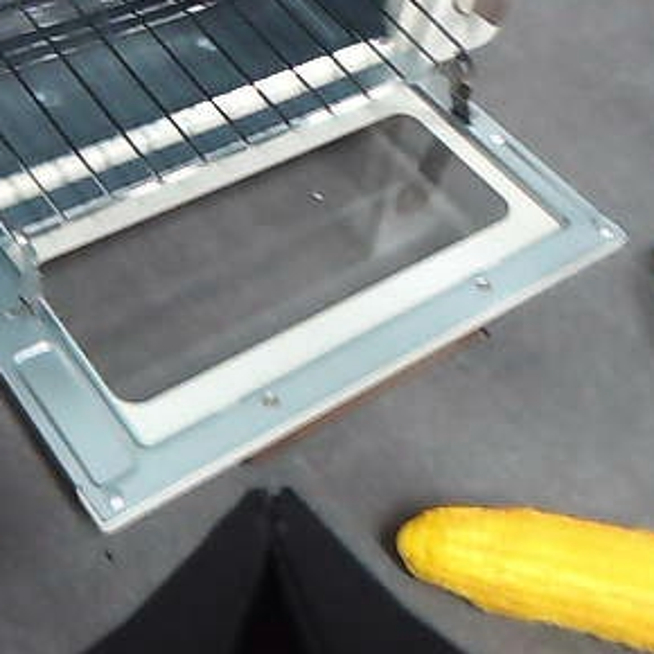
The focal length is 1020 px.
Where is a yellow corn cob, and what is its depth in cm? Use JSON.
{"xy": [637, 587], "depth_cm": 39.5}
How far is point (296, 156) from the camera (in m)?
0.56
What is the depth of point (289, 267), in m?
0.52
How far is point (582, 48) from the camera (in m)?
0.66
